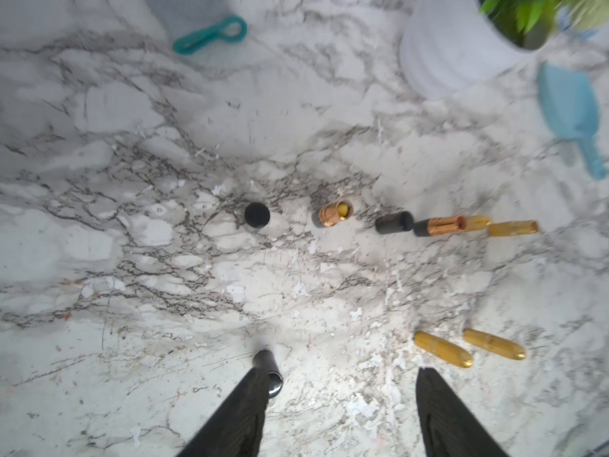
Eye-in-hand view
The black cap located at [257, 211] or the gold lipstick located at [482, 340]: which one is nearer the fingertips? black cap
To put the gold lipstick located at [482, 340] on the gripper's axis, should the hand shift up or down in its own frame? down
